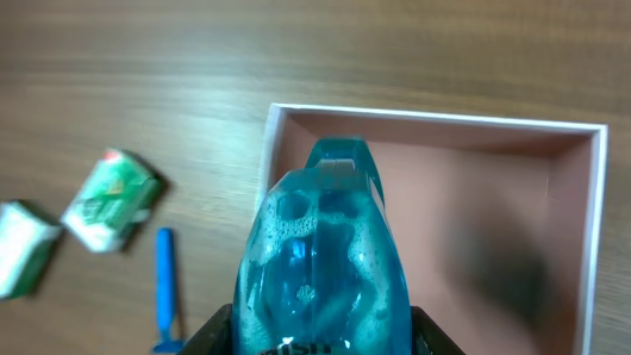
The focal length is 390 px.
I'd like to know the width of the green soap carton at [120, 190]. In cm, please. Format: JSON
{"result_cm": 6.1}

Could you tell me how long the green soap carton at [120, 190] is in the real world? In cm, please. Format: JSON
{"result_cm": 9.1}

